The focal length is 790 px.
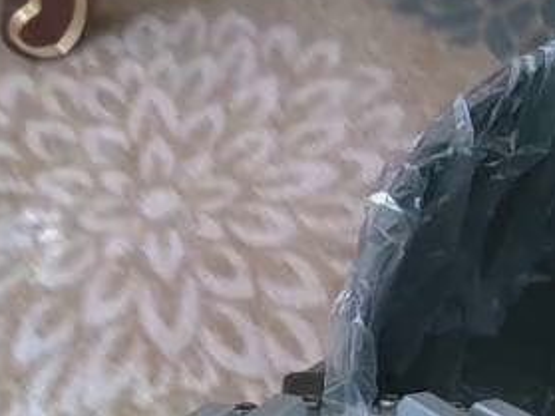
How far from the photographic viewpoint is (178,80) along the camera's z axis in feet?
2.276

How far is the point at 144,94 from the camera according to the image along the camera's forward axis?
68.6 centimetres

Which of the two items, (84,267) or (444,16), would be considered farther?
(444,16)

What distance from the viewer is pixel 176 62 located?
708 millimetres

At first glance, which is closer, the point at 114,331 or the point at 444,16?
the point at 114,331

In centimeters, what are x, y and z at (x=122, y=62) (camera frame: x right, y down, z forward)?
(-14.0, -13.1, 71.2)

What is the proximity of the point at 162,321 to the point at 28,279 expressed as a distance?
4.32 inches

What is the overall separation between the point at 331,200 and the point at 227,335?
0.136m

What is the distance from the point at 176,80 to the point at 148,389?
28.7 centimetres

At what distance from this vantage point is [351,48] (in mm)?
703

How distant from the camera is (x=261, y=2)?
748 millimetres

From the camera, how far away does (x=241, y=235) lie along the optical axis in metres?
0.593

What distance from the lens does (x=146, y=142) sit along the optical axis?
2.149 feet

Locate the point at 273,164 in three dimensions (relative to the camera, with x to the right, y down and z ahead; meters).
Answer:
(-0.003, -0.035, 0.631)

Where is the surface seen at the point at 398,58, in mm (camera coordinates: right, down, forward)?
(108, -132, 692)

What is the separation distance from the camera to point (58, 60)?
2.363 ft

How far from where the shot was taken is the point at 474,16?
716 mm

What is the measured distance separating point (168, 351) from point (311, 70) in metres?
0.285

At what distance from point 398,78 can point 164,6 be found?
0.241m
